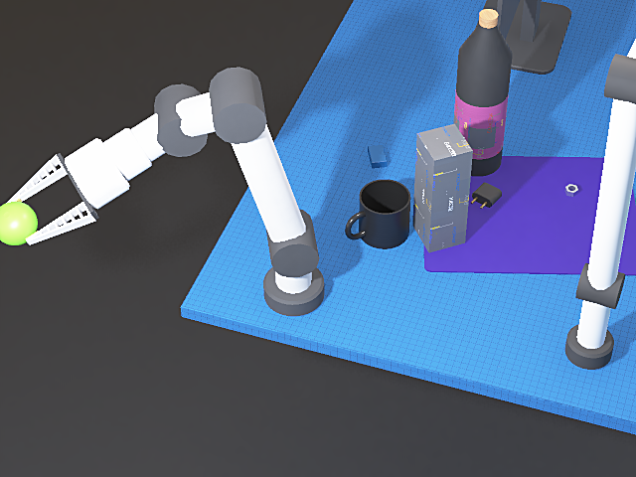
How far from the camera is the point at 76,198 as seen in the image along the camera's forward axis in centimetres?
362.4

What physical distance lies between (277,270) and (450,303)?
0.29m

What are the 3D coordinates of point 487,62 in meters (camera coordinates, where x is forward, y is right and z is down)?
(2.290, 0.273, -0.285)

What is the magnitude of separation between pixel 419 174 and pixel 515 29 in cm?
60.3

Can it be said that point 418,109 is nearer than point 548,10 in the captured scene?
Yes

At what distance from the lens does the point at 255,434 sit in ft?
10.12

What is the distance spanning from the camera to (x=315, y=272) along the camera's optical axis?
2.26 meters

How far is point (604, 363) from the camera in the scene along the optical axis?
2.15 m

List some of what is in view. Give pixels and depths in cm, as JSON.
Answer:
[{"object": "charger", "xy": [486, 195], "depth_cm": 239.6}, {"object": "mug", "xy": [382, 215], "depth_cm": 228.6}]

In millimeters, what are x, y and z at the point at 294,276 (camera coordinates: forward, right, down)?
(2182, -36, 59)

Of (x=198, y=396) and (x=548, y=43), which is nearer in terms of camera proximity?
(x=548, y=43)

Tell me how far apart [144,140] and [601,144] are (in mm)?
881

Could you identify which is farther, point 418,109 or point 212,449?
point 212,449

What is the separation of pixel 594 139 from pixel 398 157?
35.3 centimetres

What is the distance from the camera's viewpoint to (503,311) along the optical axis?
224.0cm

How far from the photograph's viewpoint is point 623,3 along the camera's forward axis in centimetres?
281.5

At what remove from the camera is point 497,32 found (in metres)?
2.28

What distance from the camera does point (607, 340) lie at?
2148 mm
